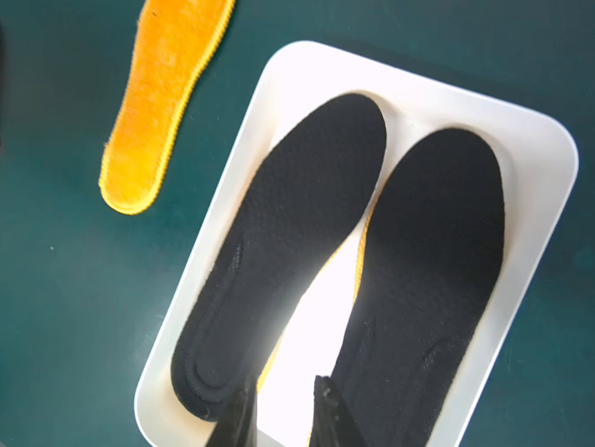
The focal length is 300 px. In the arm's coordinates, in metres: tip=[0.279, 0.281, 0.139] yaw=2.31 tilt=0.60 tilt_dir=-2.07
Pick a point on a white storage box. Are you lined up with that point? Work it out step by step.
White storage box: pixel (539, 155)
Going straight down, the gripper lands at: (317, 325)
Gap right in the image ≈ 0.134 m
Gap up in the image ≈ 0.102 m
Image right, in the arm's axes = (cos(yaw), sin(yaw)) = (cos(2.31), sin(2.31)) = (-0.674, 0.739)
Image up, in the arm's axes = (-sin(yaw), cos(yaw)) = (-0.739, -0.674)
Move = gap right × image right + gap up × image up = 0.134 × (-0.674, 0.739) + 0.102 × (-0.739, -0.674) = (-0.166, 0.030) m
Goal = tip + move = (0.279, 0.281) + (-0.166, 0.030) = (0.113, 0.311) m
Distance to move = √((-0.166)² + 0.030²) = 0.169 m
Lined up (within 0.02 m)? 0.169 ≥ 0.02, so no
